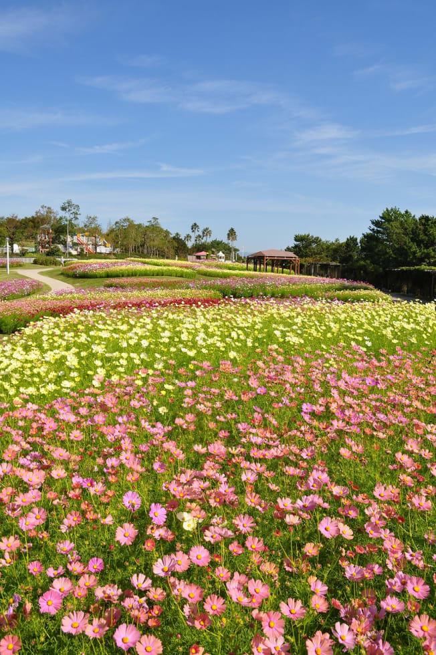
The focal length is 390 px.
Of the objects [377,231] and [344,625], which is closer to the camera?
[344,625]

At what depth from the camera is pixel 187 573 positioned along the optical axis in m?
2.27

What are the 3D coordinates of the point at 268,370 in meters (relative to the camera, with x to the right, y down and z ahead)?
(0.67, 0.58, 5.23)

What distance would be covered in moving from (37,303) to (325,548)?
13.0m

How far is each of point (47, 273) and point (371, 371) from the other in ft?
124

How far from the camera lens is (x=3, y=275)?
1342 inches

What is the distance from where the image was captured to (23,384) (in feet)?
17.1

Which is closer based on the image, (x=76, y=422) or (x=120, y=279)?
(x=76, y=422)

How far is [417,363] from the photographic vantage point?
617 centimetres

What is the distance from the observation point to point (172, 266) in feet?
130

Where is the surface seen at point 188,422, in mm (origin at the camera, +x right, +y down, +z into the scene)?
(-301, 965, 3965)

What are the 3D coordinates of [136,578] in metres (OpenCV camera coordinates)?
(-0.41, 1.26, 1.96)

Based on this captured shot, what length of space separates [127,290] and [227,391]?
54.9 feet

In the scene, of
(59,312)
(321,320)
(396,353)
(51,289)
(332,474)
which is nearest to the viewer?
(332,474)

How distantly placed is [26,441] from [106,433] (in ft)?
2.46

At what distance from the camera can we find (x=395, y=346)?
736 centimetres

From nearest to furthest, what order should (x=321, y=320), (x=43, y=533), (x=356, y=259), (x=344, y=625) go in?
(x=344, y=625), (x=43, y=533), (x=321, y=320), (x=356, y=259)

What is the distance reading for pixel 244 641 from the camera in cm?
187

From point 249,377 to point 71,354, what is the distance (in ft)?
9.05

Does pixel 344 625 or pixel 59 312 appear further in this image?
pixel 59 312

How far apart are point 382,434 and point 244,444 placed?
125cm

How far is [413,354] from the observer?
6.92 meters

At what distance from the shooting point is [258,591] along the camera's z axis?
73.9 inches
